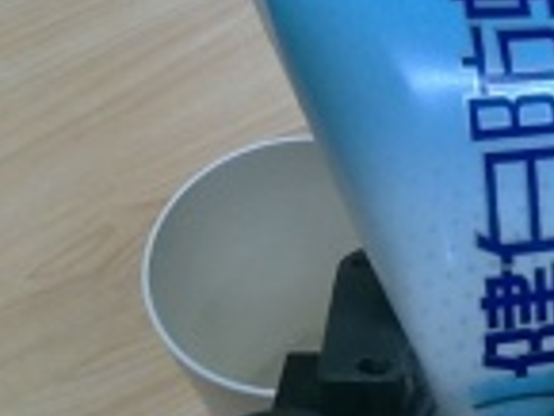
(1) What's the camera depth reading for the white cup @ x=234, y=280? Roughly is fine.
Solution: approx. 24 centimeters
(2) Which one is more distant from the lens: point x=227, y=28 or the toothpaste tube @ x=490, y=150?
Solution: point x=227, y=28
(3) I'm wondering how far the toothpaste tube @ x=490, y=150 is from the white cup @ x=234, y=280. Roughly is fine.
Solution: approx. 17 centimeters
(4) Estimate the camera's range to point x=464, y=261. Roughly is fine.
Solution: approx. 8 centimeters
(5) I want the one farther from the camera, point x=437, y=13 or point x=273, y=173.
Solution: point x=273, y=173
